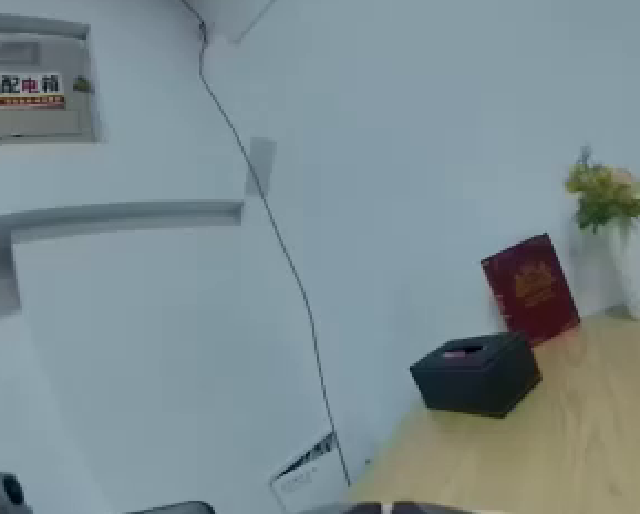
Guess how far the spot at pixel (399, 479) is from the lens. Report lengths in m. 0.39 m
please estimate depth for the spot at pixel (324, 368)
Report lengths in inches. 43 in
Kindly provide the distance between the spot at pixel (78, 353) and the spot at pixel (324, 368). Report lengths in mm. 717 mm
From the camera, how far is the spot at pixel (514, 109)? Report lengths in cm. 70 cm
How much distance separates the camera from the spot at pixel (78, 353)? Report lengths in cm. 65 cm
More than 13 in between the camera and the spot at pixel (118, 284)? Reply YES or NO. YES
